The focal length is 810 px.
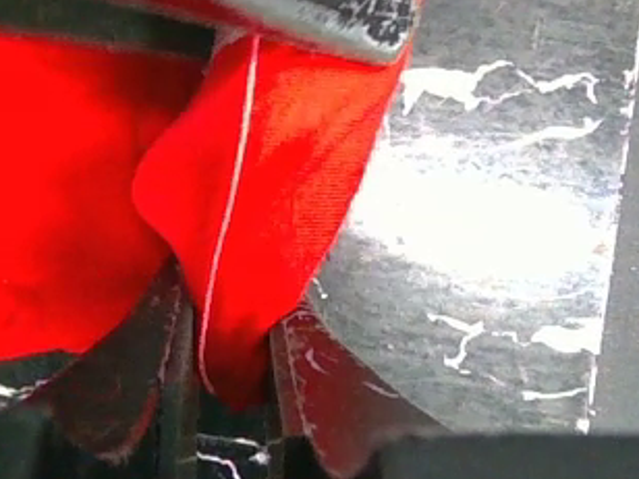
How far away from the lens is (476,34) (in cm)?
16.7

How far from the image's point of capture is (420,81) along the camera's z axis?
0.544ft

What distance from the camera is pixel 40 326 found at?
152 mm

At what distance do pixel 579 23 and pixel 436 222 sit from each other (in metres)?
0.051

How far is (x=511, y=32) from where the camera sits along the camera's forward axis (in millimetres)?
167

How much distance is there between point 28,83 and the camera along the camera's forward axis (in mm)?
148

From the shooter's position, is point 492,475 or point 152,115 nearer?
point 492,475

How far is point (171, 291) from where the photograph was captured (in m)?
0.126

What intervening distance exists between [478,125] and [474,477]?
13.5cm

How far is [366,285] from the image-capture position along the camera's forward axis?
0.165m

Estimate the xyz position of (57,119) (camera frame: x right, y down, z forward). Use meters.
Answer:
(-0.050, -0.023, 0.148)

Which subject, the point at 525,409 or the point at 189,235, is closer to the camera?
the point at 189,235

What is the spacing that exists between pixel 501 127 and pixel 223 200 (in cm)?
7.5

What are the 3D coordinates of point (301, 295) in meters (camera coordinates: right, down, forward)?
(-0.003, 0.008, 0.123)

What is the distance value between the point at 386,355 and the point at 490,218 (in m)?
0.034

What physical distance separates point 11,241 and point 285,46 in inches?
2.76

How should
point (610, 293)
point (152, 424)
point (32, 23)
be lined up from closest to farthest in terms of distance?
point (152, 424) < point (32, 23) < point (610, 293)

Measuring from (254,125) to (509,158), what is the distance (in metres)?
0.072

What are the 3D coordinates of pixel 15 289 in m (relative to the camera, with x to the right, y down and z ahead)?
(-0.058, 0.009, 0.150)

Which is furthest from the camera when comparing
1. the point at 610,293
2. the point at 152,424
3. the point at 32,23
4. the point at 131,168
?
the point at 610,293

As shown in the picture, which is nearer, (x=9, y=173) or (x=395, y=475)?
(x=395, y=475)

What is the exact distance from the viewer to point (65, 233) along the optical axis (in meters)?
0.149

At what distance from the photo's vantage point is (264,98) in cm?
11.2
